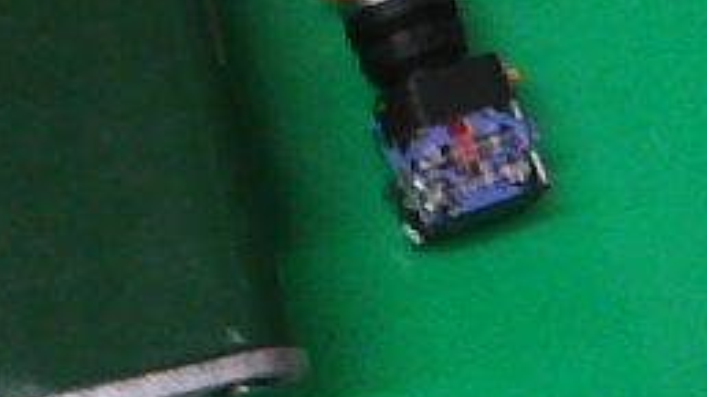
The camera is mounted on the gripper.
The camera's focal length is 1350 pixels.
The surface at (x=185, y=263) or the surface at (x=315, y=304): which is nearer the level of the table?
The surface at (x=315, y=304)
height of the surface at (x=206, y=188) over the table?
2.6 in
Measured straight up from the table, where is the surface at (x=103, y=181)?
2.7 in
